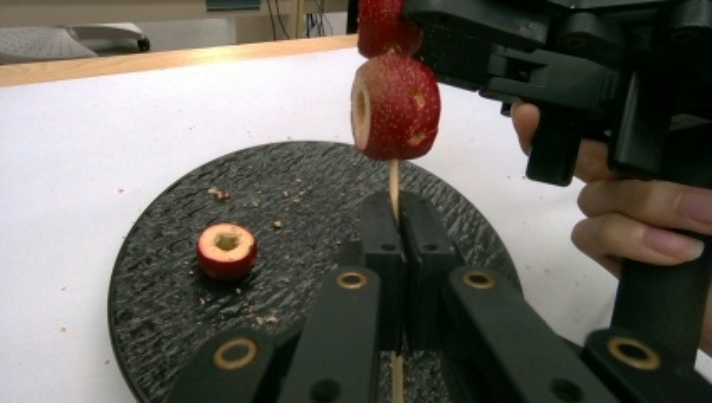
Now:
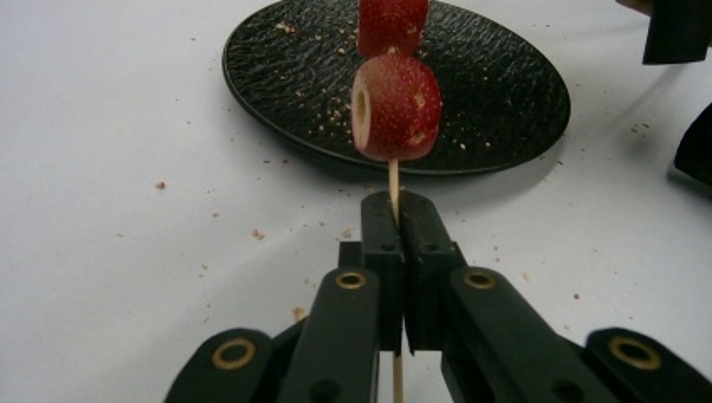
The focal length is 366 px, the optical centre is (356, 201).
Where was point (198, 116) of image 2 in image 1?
[80, 318]
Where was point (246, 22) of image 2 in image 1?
[170, 189]
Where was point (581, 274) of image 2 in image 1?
out of view
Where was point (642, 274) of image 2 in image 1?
out of view
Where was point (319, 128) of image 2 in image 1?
hidden
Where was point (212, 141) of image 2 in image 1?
[81, 364]
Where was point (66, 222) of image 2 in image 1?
out of view
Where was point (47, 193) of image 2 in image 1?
out of view
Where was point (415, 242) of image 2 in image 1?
on the gripper
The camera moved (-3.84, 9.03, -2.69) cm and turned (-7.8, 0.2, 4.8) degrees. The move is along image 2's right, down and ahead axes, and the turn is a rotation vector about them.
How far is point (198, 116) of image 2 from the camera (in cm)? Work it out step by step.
In image 1: (80, 318)
Lens distortion: small
With the camera's turn undone = (80, 318) rotated by (7.8, -0.2, -4.8) degrees = (97, 287)
Shift in y = 287 - 116 = 171 px
Pixels from centre = 287 - 201 = 86 px
Depth = (focal length * move down - pixels from centre * move ahead) / shift = (366 * 9.03 - 86 * (-2.69)) / 171 = (3304.98 - (-231.34)) / 171 = 3536.32 / 171 = 20.7 cm
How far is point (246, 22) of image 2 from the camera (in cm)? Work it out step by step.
In image 1: (170, 189)
Lens distortion: small
With the camera's turn undone = (170, 189) rotated by (7.8, -0.2, -4.8) degrees = (164, 155)
Shift in y = 155 - 22 = 133 px
Pixels from centre = 155 - 201 = -46 px
Depth = (focal length * move down - pixels from centre * move ahead) / shift = (366 * 9.03 - (-46) * (-2.69)) / 133 = (3304.98 - 123.74) / 133 = 3181.24 / 133 = 23.9 cm
